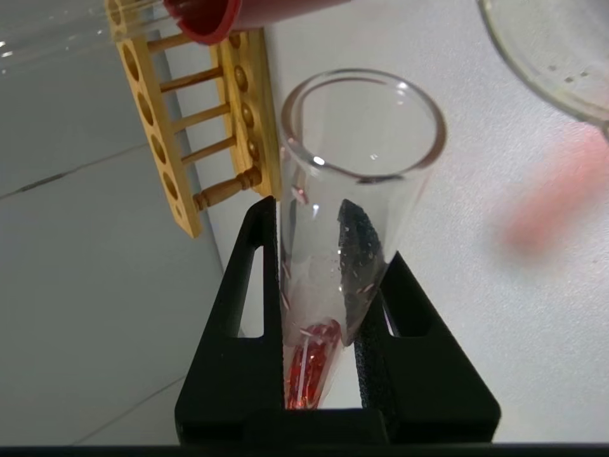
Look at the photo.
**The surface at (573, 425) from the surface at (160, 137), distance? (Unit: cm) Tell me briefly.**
Measured in 3D, the distance from the surface at (573, 425) to the surface at (160, 137) is 27.4cm.

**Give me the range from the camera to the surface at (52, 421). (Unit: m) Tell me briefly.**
The distance from the camera to the surface at (52, 421) is 0.573m.

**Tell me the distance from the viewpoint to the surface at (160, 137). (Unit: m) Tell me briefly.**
The distance from the camera to the surface at (160, 137) is 0.259m.

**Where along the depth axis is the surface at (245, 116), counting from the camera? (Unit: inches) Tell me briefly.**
The range from the camera to the surface at (245, 116) is 12.6in.

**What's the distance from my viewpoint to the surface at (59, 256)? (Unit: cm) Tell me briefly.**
The surface at (59, 256) sits 48.2cm from the camera.

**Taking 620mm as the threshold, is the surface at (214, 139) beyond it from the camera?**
No

